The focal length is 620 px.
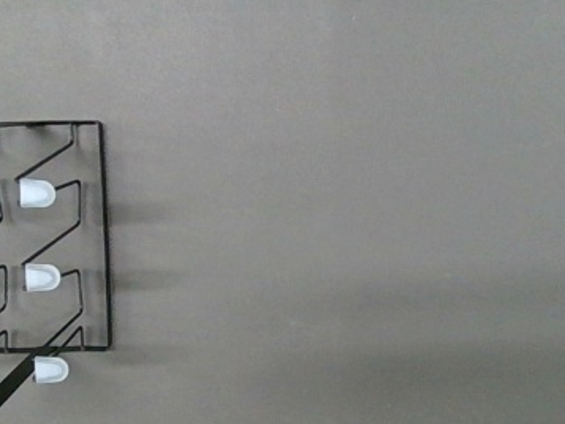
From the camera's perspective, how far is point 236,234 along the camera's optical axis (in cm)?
59.1

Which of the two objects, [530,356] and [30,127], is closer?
[30,127]

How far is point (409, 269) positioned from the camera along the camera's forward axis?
60.1 centimetres

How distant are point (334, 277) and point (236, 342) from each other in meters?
0.117

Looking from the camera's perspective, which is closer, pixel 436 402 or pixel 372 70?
pixel 372 70

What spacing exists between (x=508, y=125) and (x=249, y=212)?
254 mm

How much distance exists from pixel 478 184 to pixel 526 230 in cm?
6.6

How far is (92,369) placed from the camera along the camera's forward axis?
606 mm

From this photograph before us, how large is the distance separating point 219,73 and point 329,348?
287mm

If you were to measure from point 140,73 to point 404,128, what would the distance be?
0.249 m

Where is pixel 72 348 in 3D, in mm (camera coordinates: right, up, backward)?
(-213, -138, -601)

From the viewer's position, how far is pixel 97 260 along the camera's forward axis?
590 mm

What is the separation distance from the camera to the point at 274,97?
0.575 meters

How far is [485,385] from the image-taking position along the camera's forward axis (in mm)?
620

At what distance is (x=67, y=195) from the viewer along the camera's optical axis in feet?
1.907

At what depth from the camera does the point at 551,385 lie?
62.2 cm

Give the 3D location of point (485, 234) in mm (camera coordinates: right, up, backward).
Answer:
(194, -23, -599)

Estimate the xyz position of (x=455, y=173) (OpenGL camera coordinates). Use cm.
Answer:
(16.2, 3.6, -59.0)

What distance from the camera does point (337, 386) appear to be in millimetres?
615

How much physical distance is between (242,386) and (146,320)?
119 mm
